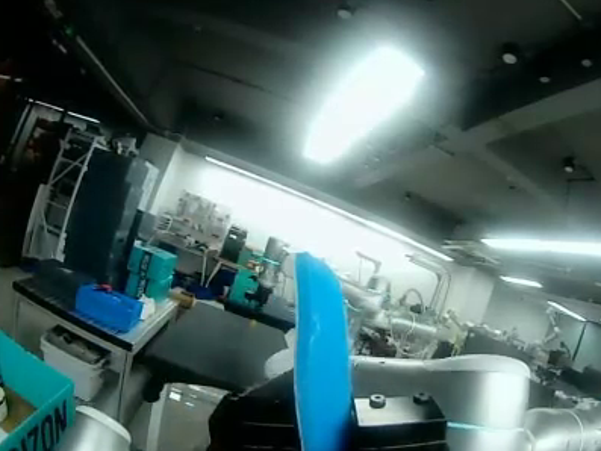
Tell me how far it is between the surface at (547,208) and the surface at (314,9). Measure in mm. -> About 3238 mm apart.
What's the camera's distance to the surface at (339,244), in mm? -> The depth is 5456 mm.
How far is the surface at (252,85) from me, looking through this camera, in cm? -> That's 349.5 cm.
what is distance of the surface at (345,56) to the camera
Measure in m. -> About 2.285 m from the camera.
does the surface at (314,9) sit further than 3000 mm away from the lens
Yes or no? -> no
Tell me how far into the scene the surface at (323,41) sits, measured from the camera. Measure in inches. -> It's 86.6 in away.
